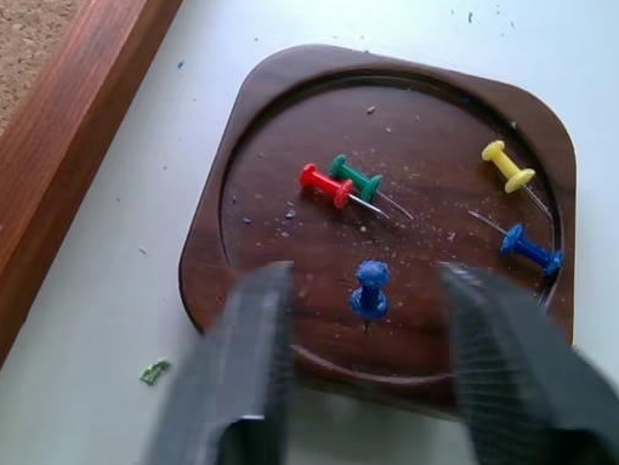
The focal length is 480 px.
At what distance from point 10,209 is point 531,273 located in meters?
0.129

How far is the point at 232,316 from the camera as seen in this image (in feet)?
0.243

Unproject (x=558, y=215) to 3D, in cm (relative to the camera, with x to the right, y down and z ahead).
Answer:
(6.6, -0.4, 13.0)

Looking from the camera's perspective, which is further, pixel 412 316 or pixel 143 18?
pixel 143 18

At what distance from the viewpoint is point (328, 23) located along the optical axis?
158 mm

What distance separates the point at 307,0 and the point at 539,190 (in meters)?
0.095

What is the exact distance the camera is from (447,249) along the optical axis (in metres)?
0.124

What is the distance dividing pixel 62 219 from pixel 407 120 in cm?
9.7

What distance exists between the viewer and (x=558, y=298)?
0.398 feet

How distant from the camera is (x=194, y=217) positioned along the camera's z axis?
11.7cm

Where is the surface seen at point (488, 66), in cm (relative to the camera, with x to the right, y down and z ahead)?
(5.8, -5.4, 15.9)

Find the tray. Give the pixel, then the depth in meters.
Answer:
(270, 102), 0.133 meters

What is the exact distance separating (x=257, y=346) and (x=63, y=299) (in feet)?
0.218

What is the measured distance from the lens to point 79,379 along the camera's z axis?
0.103 m

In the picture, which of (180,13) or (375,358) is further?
(180,13)

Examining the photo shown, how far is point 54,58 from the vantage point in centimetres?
12.6

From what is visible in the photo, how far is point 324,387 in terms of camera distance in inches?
4.29

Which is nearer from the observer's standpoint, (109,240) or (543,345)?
(543,345)
